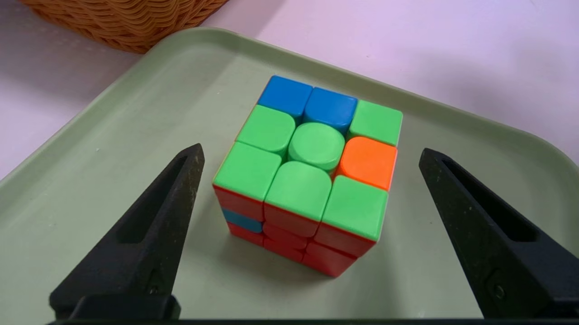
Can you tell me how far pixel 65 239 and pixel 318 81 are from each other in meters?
0.168

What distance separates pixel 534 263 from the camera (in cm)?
6.8

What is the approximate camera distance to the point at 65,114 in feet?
0.585

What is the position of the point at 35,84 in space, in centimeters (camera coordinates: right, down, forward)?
(-16.8, -5.3, 19.1)

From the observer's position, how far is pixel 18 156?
0.162m

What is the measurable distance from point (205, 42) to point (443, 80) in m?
0.174

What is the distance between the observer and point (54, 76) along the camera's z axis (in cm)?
19.5

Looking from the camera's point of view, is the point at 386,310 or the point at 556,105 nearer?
the point at 386,310

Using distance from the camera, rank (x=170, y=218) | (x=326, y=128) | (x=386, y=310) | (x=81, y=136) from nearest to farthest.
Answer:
(x=170, y=218), (x=326, y=128), (x=386, y=310), (x=81, y=136)

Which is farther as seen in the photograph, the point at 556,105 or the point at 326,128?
the point at 556,105

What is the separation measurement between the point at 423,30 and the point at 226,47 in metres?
0.163

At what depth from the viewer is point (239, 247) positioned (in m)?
0.139

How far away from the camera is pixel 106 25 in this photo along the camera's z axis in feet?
0.592

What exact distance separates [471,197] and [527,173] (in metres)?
0.116

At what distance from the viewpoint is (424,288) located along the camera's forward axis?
0.437 ft

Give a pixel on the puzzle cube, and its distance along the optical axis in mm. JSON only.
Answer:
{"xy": [312, 162], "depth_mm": 99}

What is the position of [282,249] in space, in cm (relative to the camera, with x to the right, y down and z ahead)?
(-0.3, 3.7, 12.7)

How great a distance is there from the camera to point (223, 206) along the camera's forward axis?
10.7 centimetres
